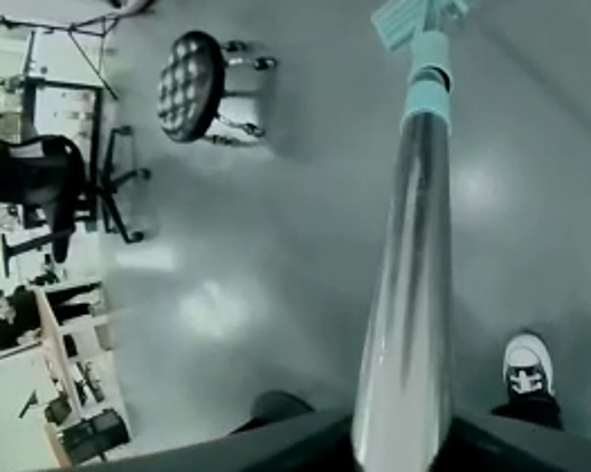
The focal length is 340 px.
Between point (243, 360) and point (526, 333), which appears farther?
point (243, 360)

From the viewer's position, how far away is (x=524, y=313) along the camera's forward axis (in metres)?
0.616

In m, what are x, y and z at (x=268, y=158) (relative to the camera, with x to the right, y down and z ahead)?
(-0.093, -0.251, 1.127)

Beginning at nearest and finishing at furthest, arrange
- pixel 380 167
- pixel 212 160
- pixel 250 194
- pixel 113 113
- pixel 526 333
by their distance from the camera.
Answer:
1. pixel 526 333
2. pixel 380 167
3. pixel 250 194
4. pixel 212 160
5. pixel 113 113

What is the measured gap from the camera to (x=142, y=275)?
6.746 ft

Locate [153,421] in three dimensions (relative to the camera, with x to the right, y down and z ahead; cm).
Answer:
(-116.7, 140.4, 253.5)

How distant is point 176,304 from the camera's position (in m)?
1.770

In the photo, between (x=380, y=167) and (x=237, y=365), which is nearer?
(x=380, y=167)

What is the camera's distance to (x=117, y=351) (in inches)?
110.54

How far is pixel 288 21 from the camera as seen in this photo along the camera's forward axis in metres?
1.005

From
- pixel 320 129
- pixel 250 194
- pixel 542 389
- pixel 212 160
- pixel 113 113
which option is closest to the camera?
pixel 542 389

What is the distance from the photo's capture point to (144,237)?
1.941 m

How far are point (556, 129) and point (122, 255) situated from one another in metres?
2.431

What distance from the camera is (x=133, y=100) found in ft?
6.280

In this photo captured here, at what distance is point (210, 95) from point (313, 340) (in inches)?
31.63

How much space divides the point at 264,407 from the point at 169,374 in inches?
37.06

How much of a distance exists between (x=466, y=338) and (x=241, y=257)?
0.847m

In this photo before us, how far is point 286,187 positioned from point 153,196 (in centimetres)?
100.6

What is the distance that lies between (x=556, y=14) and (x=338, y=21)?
580 millimetres

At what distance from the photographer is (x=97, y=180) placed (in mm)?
1998

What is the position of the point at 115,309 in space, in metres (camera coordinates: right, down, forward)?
(-1.394, 0.540, 2.615)

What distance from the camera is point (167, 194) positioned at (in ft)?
5.514

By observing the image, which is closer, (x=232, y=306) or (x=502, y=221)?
(x=502, y=221)
